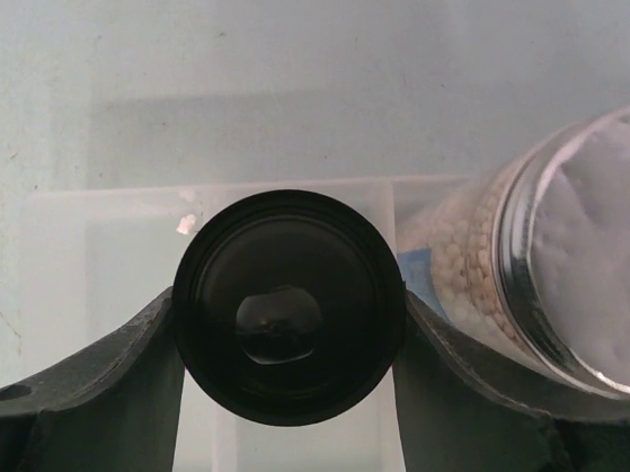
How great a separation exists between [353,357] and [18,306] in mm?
193

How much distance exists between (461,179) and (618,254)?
0.163 metres

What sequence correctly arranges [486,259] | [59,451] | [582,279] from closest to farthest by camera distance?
[59,451] → [582,279] → [486,259]

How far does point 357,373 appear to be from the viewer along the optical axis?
125mm

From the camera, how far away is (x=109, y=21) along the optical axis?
24.7cm

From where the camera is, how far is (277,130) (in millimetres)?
246

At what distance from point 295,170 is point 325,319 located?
13.3cm

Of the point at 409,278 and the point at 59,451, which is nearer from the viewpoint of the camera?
the point at 59,451

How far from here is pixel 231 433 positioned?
23.5cm

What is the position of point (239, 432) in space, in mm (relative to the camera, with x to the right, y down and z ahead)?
(-37, 96, 235)

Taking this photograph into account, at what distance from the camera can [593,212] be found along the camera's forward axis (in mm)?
89

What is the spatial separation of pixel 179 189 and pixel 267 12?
0.102 meters

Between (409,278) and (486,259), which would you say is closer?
(486,259)

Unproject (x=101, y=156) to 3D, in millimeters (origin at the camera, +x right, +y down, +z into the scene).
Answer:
(-108, -40, 242)

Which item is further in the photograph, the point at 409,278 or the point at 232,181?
the point at 232,181

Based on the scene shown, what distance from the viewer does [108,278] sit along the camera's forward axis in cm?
23.8

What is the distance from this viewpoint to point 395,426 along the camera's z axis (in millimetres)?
239

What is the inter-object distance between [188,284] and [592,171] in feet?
0.305

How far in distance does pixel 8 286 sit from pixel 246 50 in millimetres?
170

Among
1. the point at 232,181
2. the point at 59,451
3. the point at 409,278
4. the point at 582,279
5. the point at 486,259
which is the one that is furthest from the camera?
the point at 232,181

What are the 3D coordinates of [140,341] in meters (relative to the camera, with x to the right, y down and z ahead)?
(-0.036, 0.022, 0.097)

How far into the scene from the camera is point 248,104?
0.809ft

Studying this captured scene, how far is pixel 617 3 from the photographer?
0.843 ft
